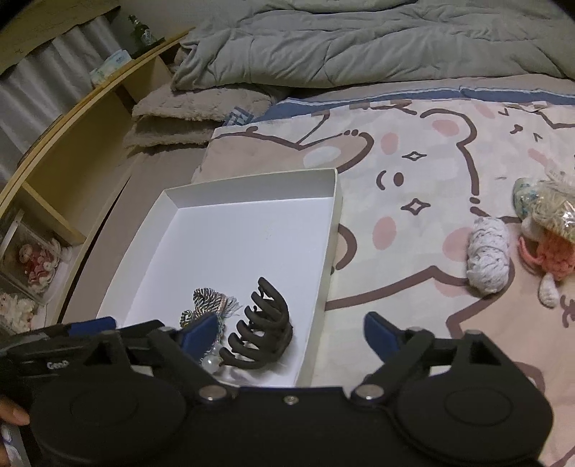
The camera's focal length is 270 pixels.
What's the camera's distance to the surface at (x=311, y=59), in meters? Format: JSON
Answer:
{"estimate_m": 0.529}
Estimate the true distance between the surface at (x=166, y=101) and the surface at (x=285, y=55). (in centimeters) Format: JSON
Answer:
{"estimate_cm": 33.8}
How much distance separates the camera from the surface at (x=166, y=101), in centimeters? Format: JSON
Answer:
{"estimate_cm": 59.3}
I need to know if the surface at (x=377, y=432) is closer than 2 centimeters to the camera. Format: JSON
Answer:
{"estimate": false}
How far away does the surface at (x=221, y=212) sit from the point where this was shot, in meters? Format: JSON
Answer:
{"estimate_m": 0.429}
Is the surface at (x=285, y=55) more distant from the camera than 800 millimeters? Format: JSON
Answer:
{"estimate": false}
